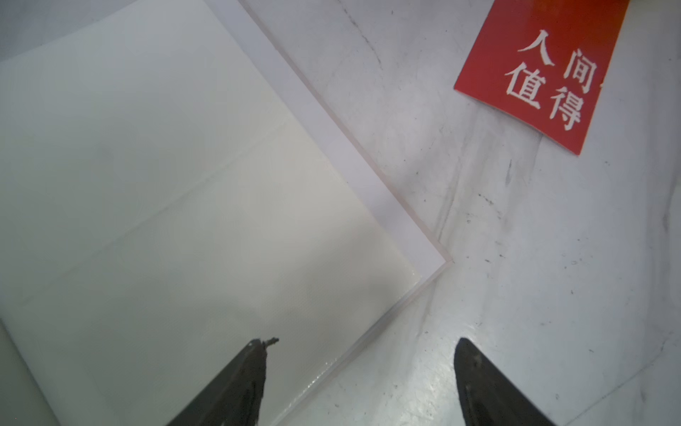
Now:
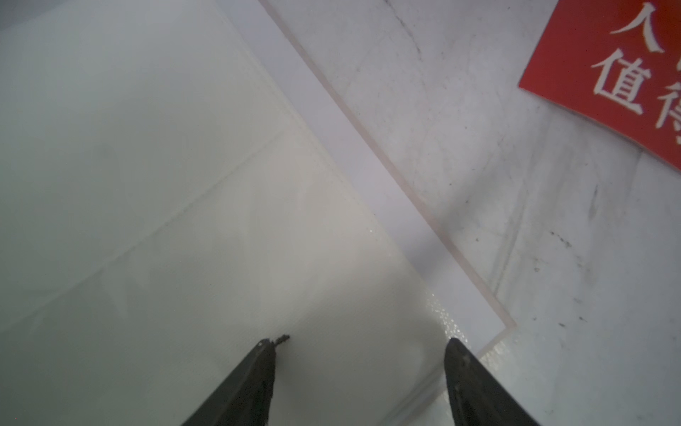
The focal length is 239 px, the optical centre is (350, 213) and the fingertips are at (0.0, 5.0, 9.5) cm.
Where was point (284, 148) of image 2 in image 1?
[279, 135]
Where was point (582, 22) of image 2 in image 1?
[497, 43]
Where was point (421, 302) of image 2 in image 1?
[384, 248]
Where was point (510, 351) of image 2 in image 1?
[450, 281]
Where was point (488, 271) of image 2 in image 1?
[433, 223]
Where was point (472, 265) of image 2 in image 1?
[422, 219]
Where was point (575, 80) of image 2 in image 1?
[494, 84]
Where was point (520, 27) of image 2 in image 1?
[454, 45]
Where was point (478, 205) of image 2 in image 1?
[425, 175]
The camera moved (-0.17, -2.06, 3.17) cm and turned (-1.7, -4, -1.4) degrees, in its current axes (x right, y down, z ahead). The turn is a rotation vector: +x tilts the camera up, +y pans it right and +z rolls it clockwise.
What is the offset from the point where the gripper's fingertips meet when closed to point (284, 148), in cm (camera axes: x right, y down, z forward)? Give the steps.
Same point in image 1: (279, 135)
Lens distortion: small, but non-square pixels can throw off triangulation
Estimated depth: about 10.6 cm
Right of the camera: about -2.9 cm
Down from the camera: about -2.7 cm
Offset = (right, down, depth) - fingertips = (-2.9, -2.7, 10.6) - (0.0, 5.0, 9.5) = (-2.9, -7.7, 1.1) cm
Would the fingertips close on that exact spot? no
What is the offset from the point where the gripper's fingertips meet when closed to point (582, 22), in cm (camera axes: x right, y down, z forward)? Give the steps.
Same point in image 1: (497, 43)
Lens distortion: small
Without the rotation = (497, 43) rotated by (1.7, 4, 1.4) degrees = (529, 28)
Disparity in x = 529 - 582 = -53 px
Pixels from centre = 529 - 350 = 179 px
Depth = (focal length * move right - pixels from centre * move ahead) / disparity = (239 * (-0.17) - 179 * 3.17) / (-53) = (-40.63 - 567.43) / (-53) = -608.06 / (-53) = 11.5 cm
Right of the camera: about 11.2 cm
Down from the camera: about -8.6 cm
Offset = (right, down, depth) - fingertips = (11.2, -8.6, 11.5) - (0.0, 5.0, 9.5) = (11.2, -13.6, 2.0) cm
Would the fingertips close on that exact spot? no
